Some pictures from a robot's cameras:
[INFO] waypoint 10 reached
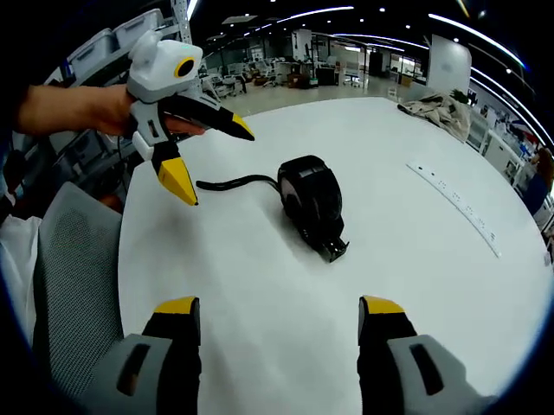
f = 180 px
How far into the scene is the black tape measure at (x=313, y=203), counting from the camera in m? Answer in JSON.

{"answer_m": 0.172}

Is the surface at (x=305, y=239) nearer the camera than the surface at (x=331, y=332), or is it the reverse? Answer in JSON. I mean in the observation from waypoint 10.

{"answer": "surface at (x=331, y=332)"}

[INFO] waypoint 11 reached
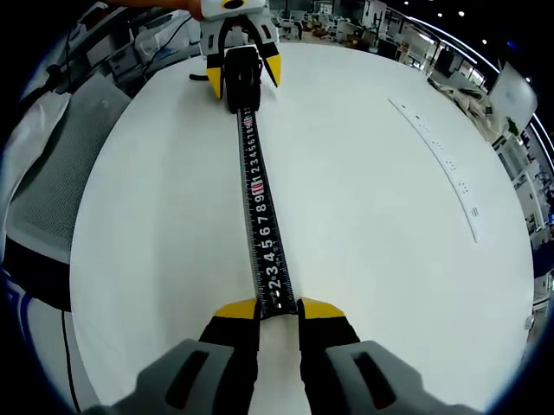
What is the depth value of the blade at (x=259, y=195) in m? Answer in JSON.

{"answer_m": 0.152}

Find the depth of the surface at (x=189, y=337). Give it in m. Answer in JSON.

{"answer_m": 0.111}

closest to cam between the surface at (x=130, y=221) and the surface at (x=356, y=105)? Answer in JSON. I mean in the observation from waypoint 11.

{"answer": "surface at (x=130, y=221)"}

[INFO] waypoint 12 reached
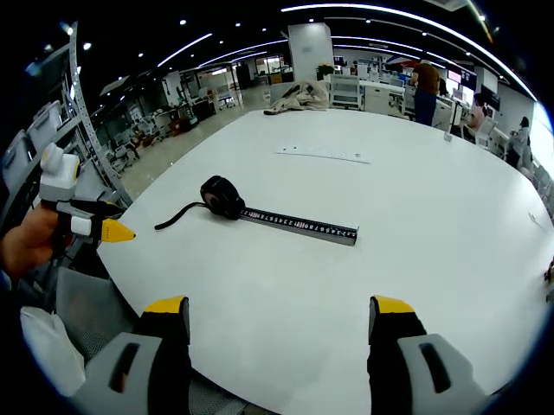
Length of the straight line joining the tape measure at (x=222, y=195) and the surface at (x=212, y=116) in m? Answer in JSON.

{"answer_m": 5.212}

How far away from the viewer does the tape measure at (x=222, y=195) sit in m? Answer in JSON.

{"answer_m": 0.342}

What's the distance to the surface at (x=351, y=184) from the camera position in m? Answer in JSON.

{"answer_m": 0.410}

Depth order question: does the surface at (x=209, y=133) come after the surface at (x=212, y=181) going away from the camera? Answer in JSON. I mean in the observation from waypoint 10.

{"answer": true}

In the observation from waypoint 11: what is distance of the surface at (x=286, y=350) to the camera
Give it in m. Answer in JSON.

{"answer_m": 0.111}

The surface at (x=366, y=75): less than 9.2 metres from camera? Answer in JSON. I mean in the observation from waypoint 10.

{"answer": true}

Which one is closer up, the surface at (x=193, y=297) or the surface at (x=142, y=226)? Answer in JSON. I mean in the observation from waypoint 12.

{"answer": "surface at (x=193, y=297)"}

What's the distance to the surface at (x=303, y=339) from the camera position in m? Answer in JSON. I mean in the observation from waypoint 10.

{"answer_m": 0.147}

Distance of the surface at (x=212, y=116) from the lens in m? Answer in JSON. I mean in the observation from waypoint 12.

{"answer_m": 4.398}

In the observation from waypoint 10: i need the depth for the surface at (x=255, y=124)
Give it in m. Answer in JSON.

{"answer_m": 0.471}

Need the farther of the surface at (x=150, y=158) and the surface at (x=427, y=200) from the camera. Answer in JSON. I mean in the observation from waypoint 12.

{"answer": "surface at (x=150, y=158)"}

